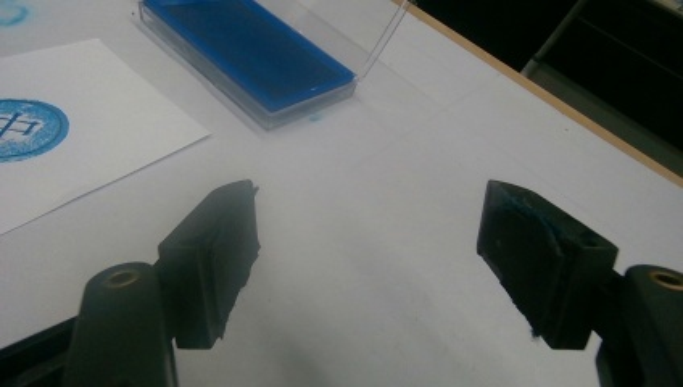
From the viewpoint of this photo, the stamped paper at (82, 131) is 7 inches away.
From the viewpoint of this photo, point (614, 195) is 12 inches away.
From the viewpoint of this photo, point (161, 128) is 7 inches away.
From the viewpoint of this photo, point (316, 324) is 6 inches away.
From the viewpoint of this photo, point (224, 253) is 3 inches away.
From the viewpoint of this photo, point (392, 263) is 7 inches away.
